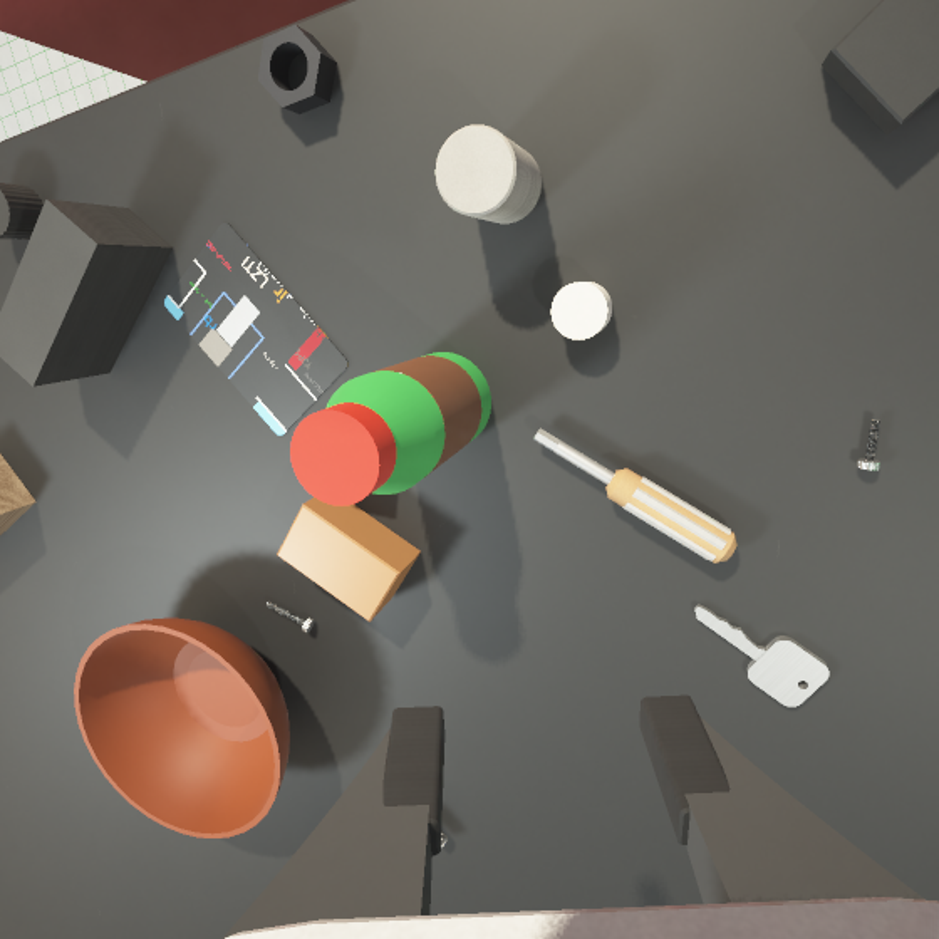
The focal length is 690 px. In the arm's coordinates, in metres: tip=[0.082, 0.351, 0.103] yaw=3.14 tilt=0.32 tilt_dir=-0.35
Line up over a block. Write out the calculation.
Block: at (347, 555)
Going straight down, the gripper lands at: (619, 487)
Offset right in the picture ≈ -0.117 m
Offset up in the picture ≈ -0.033 m
Picture right, in the arm's axes = (cos(yaw), sin(yaw)) = (cos(3.14), sin(3.14)) = (-1.000, 0.002)
Picture up, in the arm's axes = (-sin(yaw), cos(yaw)) = (-0.002, -1.000)
Move = offset right * picture right + offset up * picture up = -0.117 * (-1.000, 0.002) + (-0.033) * (-0.002, -1.000) = (0.117, 0.033) m
New position = tip + move = (0.082, 0.351) + (0.117, 0.033) = (0.199, 0.384) m
Length of the move = sqrt(0.117^2 + 0.033^2) = 0.122 m
Already lined up (within 0.02 m)? 0.122 >= 0.02, so no
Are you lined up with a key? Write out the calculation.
Key: at (773, 661)
Going straight down, the gripper lands at: (619, 487)
Offset right in the picture ≈ 0.062 m
Offset up in the picture ≈ -0.077 m
Picture right, in the arm's axes = (cos(yaw), sin(yaw)) = (cos(3.14), sin(3.14)) = (-1.000, 0.002)
Picture up, in the arm's axes = (-sin(yaw), cos(yaw)) = (-0.002, -1.000)
Move = offset right * picture right + offset up * picture up = 0.062 * (-1.000, 0.002) + (-0.077) * (-0.002, -1.000) = (-0.062, 0.077) m
New position = tip + move = (0.082, 0.351) + (-0.062, 0.077) = (0.020, 0.428) m
Length of the move = sqrt((-0.062)^2 + 0.077^2) = 0.099 m
Lined up (within 0.02 m)? 0.099 >= 0.02, so no
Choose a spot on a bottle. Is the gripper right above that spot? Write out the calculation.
Bottle: at (389, 428)
Going straight down, the gripper lands at: (619, 487)
Offset right in the picture ≈ -0.064 m
Offset up in the picture ≈ 0.038 m
Picture right, in the arm's axes = (cos(yaw), sin(yaw)) = (cos(3.14), sin(3.14)) = (-1.000, 0.002)
Picture up, in the arm's axes = (-sin(yaw), cos(yaw)) = (-0.002, -1.000)
Move = offset right * picture right + offset up * picture up = -0.064 * (-1.000, 0.002) + 0.038 * (-0.002, -1.000) = (0.064, -0.038) m
New position = tip + move = (0.082, 0.351) + (0.064, -0.038) = (0.146, 0.313) m
Length of the move = sqrt(0.064^2 + (-0.038)^2) = 0.074 m
Lined up (within 0.02 m)? 0.074 >= 0.02, so no
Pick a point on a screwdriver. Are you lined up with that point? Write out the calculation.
Screwdriver: at (653, 505)
Going straight down, the gripper lands at: (619, 487)
Offset right in the picture ≈ 0.013 m
Offset up in the picture ≈ -0.007 m
Picture right, in the arm's axes = (cos(yaw), sin(yaw)) = (cos(3.14), sin(3.14)) = (-1.000, 0.002)
Picture up, in the arm's axes = (-sin(yaw), cos(yaw)) = (-0.002, -1.000)
Move = offset right * picture right + offset up * picture up = 0.013 * (-1.000, 0.002) + (-0.007) * (-0.002, -1.000) = (-0.013, 0.007) m
New position = tip + move = (0.082, 0.351) + (-0.013, 0.007) = (0.069, 0.358) m
Length of the move = sqrt((-0.013)^2 + 0.007^2) = 0.015 m
Lined up (within 0.02 m)? 0.015 < 0.02, so yes
